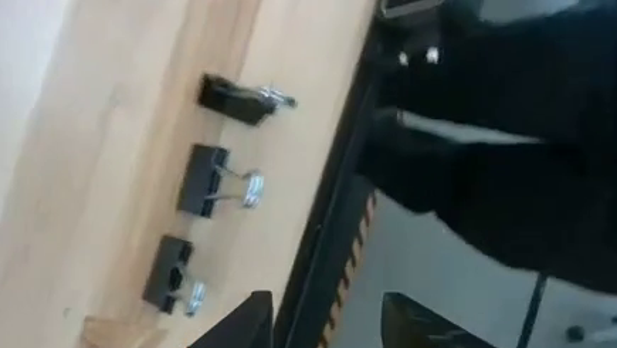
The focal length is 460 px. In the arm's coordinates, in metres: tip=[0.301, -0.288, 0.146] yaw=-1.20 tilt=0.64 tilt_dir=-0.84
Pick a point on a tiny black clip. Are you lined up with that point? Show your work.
Tiny black clip: pixel (213, 183)
Where the gripper would land, going straight down: (150, 241)
Gap right in the image ≈ 0.024 m
Gap up in the image ≈ 0.027 m
Image right, in the arm's axes = (cos(yaw), sin(yaw)) = (cos(-1.20), sin(-1.20)) = (0.362, -0.932)
Image up, in the arm's axes = (-sin(yaw), cos(yaw)) = (0.932, 0.362)
Move = gap right · image right + gap up · image up = 0.024 · (0.362, -0.932) + 0.027 · (0.932, 0.362) = (0.034, -0.013) m
Goal = tip + move = (0.301, -0.288) + (0.034, -0.013) = (0.335, -0.301) m
Length of the move = √(0.034² + (-0.013)²) = 0.036 m
Lined up (within 0.02 m)? 0.036 ≥ 0.02, so no
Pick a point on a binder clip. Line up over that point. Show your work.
Binder clip: pixel (244, 104)
Where the gripper would land, going straight down: (150, 241)
Gap right in the image ≈ 0.043 m
Gap up in the image ≈ 0.065 m
Image right, in the arm's axes = (cos(yaw), sin(yaw)) = (cos(-1.20), sin(-1.20)) = (0.362, -0.932)
Image up, in the arm's axes = (-sin(yaw), cos(yaw)) = (0.932, 0.362)
Move = gap right · image right + gap up · image up = 0.043 · (0.362, -0.932) + 0.065 · (0.932, 0.362) = (0.076, -0.017) m
Goal = tip + move = (0.301, -0.288) + (0.076, -0.017) = (0.377, -0.305) m
Length of the move = √(0.076² + (-0.017)²) = 0.078 m
Lined up before moving (within 0.02 m)? 0.078 ≥ 0.02, so no
